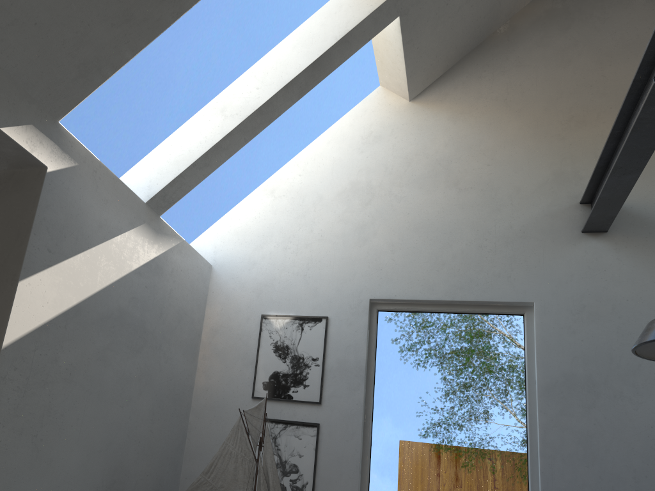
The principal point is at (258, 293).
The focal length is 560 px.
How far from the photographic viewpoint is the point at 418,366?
3547 millimetres

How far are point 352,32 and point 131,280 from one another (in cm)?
191

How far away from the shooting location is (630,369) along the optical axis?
310 cm

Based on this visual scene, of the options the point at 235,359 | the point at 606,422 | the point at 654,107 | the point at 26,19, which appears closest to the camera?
the point at 26,19

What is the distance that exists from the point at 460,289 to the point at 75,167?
2380mm

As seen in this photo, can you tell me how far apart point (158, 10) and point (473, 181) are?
232cm

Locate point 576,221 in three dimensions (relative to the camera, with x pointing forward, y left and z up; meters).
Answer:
(3.44, -1.96, 0.44)

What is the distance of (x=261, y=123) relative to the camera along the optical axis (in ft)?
10.9

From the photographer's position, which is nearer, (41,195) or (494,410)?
(41,195)

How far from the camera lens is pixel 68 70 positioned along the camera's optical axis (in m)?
2.40

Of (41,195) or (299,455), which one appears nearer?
(41,195)

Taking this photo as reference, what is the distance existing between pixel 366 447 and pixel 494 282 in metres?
1.31

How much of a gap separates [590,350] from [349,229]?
1629 mm

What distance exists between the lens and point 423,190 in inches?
150

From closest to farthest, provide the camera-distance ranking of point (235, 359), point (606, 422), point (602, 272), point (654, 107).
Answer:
point (654, 107)
point (606, 422)
point (602, 272)
point (235, 359)

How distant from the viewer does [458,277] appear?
140 inches

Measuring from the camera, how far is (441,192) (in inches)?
148

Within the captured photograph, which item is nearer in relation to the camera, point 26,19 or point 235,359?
point 26,19

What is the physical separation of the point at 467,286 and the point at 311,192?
50.8 inches

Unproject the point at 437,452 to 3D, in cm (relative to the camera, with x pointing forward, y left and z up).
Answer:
(335, -106, -96)

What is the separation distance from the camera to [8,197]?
2497 millimetres

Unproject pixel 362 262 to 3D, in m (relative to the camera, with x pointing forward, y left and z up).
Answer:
(3.79, -0.71, 0.21)

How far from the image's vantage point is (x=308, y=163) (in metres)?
4.17
